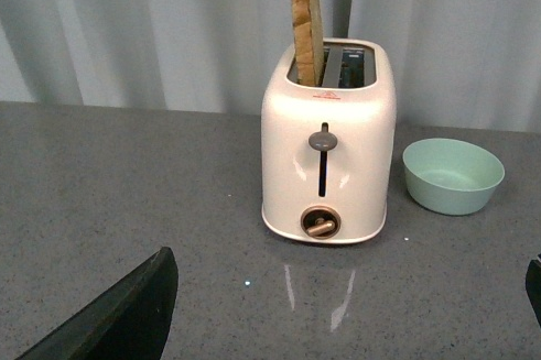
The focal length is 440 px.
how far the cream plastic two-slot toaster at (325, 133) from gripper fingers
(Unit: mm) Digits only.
272
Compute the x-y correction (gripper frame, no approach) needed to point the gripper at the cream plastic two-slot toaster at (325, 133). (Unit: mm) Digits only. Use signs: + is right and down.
(5, 86)
